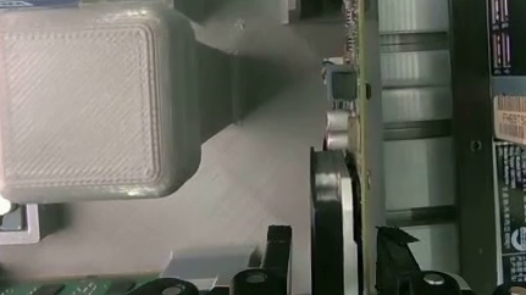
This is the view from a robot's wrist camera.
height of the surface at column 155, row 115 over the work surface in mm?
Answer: 143 millimeters
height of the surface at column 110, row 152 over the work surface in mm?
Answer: 143 millimeters
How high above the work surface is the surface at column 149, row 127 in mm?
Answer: 143 millimeters
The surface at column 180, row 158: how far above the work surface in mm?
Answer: 139 millimeters
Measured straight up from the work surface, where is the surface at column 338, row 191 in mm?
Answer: 75 millimeters
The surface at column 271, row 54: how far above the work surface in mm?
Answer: 0 millimeters
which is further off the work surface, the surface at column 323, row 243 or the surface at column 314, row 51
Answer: the surface at column 323, row 243
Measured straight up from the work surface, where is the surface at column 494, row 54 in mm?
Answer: 20 millimeters
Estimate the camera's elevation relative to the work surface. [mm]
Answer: 213 millimeters
